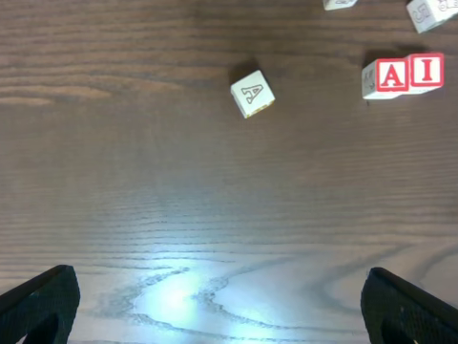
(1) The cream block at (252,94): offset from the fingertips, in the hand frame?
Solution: right: 32 millimeters, up: 12 millimeters, forward: 211 millimeters
